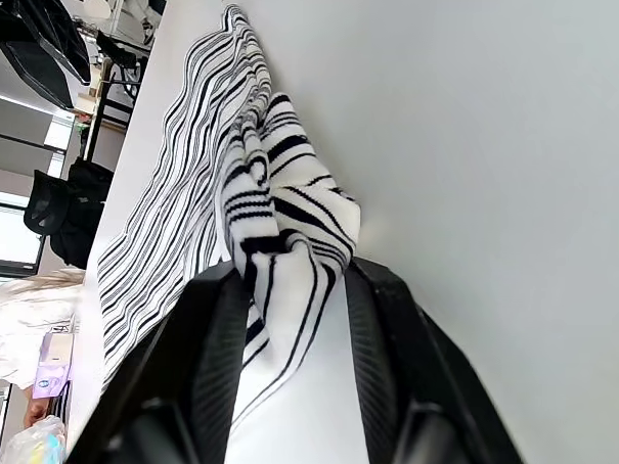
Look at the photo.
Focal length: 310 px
| the spot at pixel column 427, row 125 camera range | 0.097 m |
| lens-to-spot at pixel column 544, row 263 distance | 0.069 m |
| viewer distance to the spot at pixel column 286, row 182 | 0.117 m |
| real distance the spot at pixel column 372, row 201 to the spot at pixel column 409, row 142 | 0.021 m |
| the spot at pixel column 256, row 407 to the spot at pixel column 427, row 125 straight line | 0.118 m |
| Euclidean distance the spot at pixel column 544, row 263 to the spot at pixel column 248, row 160 | 0.091 m |
